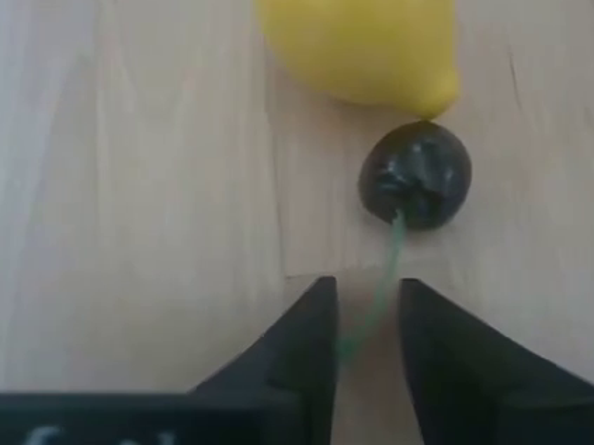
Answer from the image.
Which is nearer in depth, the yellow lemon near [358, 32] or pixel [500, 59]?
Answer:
the yellow lemon near [358, 32]
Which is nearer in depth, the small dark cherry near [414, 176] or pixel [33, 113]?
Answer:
the small dark cherry near [414, 176]
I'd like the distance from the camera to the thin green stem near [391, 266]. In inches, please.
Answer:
4.2 inches, roughly.
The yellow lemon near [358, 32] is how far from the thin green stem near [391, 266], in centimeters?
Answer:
Just about 5.1 centimeters.
